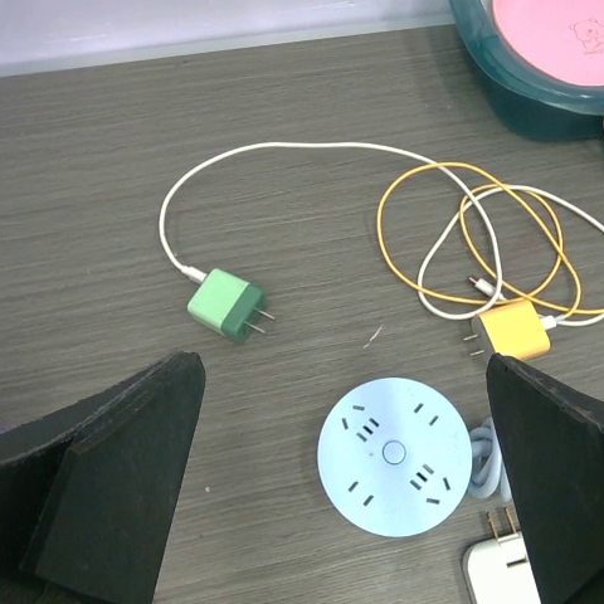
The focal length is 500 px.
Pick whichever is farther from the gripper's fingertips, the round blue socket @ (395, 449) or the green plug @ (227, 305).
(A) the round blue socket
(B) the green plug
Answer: (B) the green plug
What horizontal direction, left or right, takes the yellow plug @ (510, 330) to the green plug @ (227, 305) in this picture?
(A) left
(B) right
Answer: (A) left
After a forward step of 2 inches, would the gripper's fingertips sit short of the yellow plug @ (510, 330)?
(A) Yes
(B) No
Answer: (A) Yes
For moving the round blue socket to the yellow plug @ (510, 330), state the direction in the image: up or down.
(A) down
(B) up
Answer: (B) up
